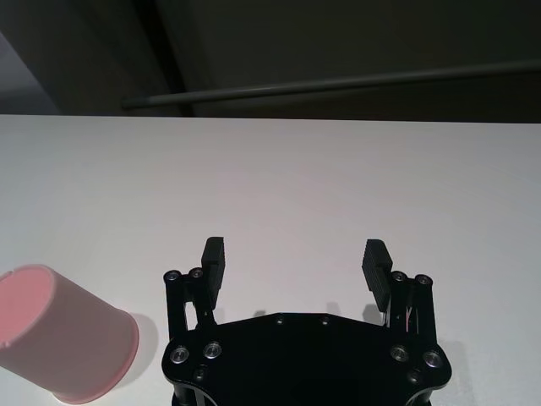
More than 90 centimeters between the camera and the spot at (24, 184)? Return a boolean.
Answer:
False
Need the closer of the spot at (112, 387) and the spot at (326, 180) to the camera.
Answer:
The spot at (112, 387)
In this image, is the spot at (122, 117) over 90 centimeters away from the camera? Return a boolean.
Answer:
False
Let me know the depth of the spot at (309, 153).
Answer:
35.4 centimeters
I need to know: is the spot at (445, 152) over 42 centimeters from the camera? Return a boolean.
Answer:
False
